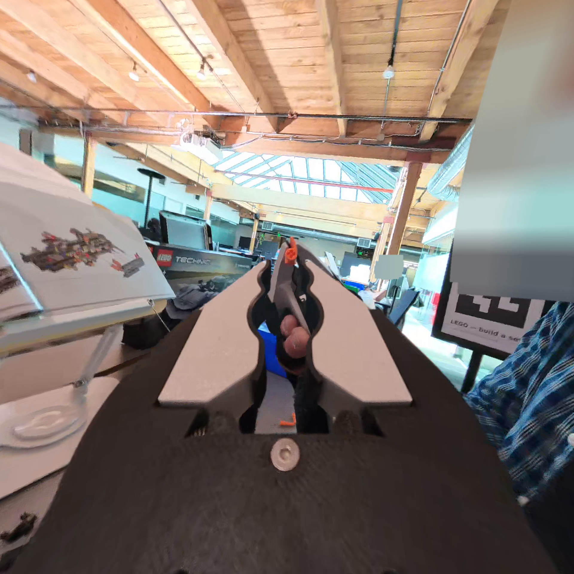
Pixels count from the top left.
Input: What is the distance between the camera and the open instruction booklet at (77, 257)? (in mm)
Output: 334
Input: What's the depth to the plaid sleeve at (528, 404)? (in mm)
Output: 244
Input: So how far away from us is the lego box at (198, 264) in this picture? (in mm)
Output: 678
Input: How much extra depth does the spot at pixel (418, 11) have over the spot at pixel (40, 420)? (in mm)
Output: 1893
